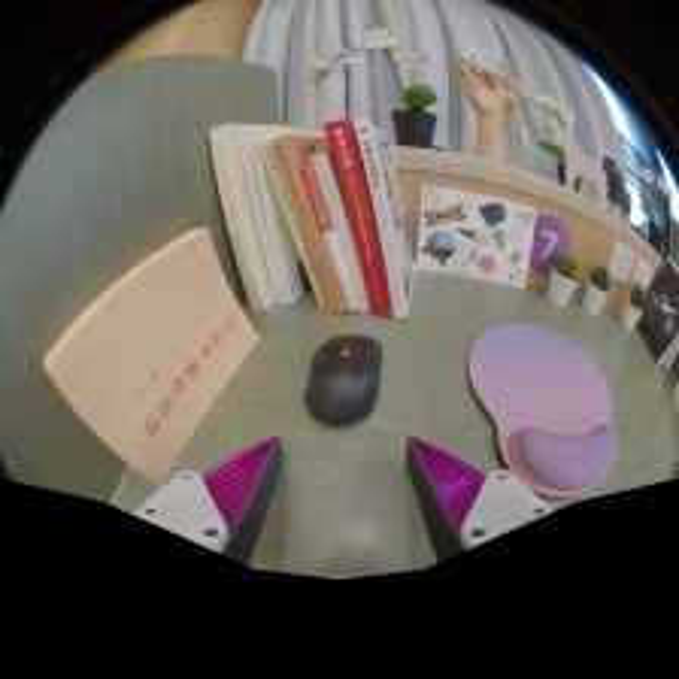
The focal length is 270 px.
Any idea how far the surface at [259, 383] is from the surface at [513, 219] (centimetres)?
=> About 45.8 cm
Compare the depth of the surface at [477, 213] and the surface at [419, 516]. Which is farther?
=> The surface at [477, 213]
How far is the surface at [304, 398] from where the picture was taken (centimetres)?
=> About 23.9 cm
